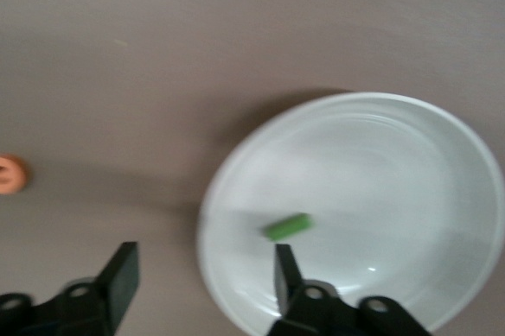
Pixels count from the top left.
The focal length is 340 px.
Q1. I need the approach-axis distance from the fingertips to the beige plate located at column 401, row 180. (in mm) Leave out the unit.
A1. 63

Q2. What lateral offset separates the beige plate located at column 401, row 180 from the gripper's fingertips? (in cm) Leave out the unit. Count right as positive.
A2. 12.7

